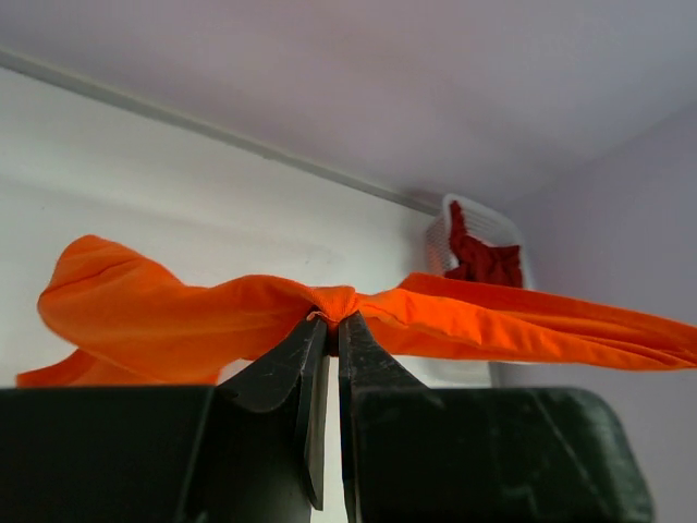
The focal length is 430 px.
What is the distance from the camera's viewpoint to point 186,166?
2.255ft

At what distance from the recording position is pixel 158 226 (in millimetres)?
623

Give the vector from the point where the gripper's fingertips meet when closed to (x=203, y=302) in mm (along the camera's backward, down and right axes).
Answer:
(-32, -1, -57)

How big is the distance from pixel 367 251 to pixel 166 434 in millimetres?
827

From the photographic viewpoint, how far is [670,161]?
2.542 feet

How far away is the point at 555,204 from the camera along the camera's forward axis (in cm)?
95.8

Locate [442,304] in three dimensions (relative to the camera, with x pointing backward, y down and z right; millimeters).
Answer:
(-210, 18, 45)

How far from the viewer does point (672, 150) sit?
2.545 ft

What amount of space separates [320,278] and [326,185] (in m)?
0.204

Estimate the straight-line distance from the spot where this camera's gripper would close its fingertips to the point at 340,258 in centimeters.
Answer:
65.9

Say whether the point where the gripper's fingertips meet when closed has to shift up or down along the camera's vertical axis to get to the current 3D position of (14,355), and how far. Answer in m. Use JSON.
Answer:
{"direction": "down", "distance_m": 0.083}

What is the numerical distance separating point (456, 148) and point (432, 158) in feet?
0.169

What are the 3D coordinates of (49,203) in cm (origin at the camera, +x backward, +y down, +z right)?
(-55.0, -8.4, -39.4)

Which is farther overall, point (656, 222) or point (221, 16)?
point (656, 222)

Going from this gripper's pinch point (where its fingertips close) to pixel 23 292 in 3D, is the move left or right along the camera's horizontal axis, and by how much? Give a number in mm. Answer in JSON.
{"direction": "left", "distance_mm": 384}

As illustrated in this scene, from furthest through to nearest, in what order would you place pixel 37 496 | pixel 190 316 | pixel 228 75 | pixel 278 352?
pixel 228 75, pixel 190 316, pixel 278 352, pixel 37 496

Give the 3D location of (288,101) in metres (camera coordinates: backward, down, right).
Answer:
(-0.713, -0.278, -0.107)

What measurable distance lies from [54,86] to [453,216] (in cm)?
71.5

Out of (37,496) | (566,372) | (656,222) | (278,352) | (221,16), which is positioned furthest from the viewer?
(566,372)

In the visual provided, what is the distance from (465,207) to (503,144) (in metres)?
0.154

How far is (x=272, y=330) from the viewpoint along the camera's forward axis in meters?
0.177

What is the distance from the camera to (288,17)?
572 millimetres

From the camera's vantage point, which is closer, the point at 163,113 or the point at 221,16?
the point at 221,16

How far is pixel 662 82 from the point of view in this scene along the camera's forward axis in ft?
2.333

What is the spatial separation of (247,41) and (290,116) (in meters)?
0.159

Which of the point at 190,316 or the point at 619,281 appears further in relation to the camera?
the point at 619,281

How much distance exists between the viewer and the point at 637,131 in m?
0.821
